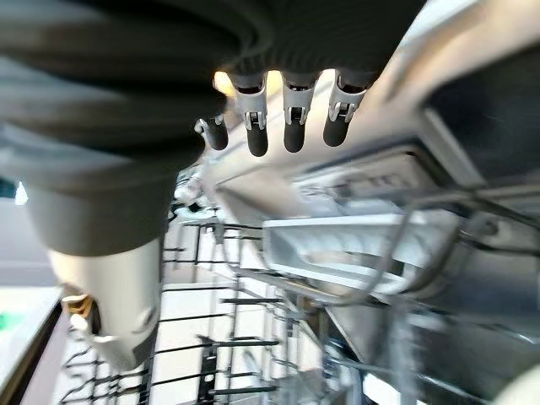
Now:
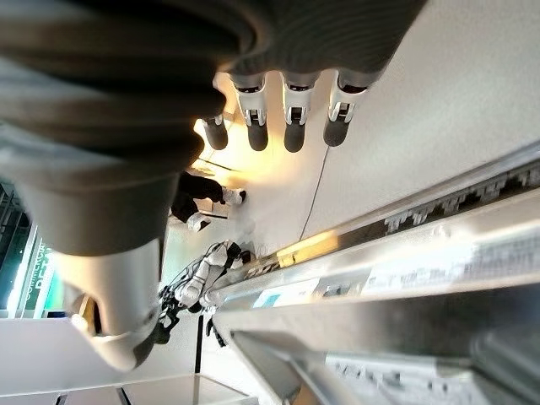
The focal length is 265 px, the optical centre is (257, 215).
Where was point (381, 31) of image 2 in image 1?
on the gripper
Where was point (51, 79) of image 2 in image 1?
on the gripper
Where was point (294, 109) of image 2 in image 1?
on the gripper
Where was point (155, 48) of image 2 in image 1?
on the gripper
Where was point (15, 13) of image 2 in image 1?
on the gripper
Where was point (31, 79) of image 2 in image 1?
on the gripper
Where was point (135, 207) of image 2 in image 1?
on the gripper
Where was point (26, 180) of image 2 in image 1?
on the gripper
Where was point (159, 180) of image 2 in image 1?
on the gripper
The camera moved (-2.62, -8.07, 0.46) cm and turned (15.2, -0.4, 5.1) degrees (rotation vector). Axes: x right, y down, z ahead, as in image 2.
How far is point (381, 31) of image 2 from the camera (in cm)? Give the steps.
Match in image 1: it moves with the camera, so can't triangulate
Depth by eye ≈ 7.3 cm
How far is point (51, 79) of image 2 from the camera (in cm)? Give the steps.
Match in image 1: it moves with the camera, so can't triangulate
Depth by eye ≈ 4.9 cm
